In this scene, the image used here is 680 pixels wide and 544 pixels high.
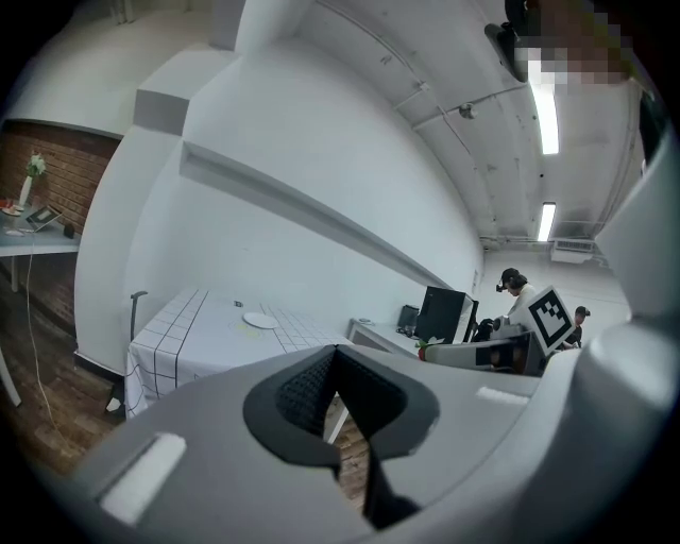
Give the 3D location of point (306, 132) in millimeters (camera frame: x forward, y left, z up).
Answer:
(855, 217, 915)

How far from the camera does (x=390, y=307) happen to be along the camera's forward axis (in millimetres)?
1661

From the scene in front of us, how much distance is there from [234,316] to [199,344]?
28.2cm

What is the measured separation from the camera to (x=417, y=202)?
1.567 metres

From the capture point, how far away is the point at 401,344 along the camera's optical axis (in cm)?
102.0

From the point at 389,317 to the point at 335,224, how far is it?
1.140m

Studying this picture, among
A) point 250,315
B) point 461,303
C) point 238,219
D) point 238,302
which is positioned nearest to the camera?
point 250,315

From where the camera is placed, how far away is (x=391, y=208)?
133.6 centimetres

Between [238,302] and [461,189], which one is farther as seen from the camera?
[461,189]

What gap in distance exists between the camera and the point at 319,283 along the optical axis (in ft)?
3.874

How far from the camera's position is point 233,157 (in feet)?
2.152

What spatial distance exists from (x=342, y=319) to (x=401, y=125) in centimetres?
217.0

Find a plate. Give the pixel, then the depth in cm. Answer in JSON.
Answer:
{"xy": [258, 319], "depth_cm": 64.2}

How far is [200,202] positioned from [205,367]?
0.910m

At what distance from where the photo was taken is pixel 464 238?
2.594m

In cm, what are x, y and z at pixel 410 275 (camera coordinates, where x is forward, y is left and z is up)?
(181.3, -84.8, -6.4)

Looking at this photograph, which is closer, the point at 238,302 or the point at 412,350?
the point at 238,302

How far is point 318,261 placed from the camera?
1159 mm
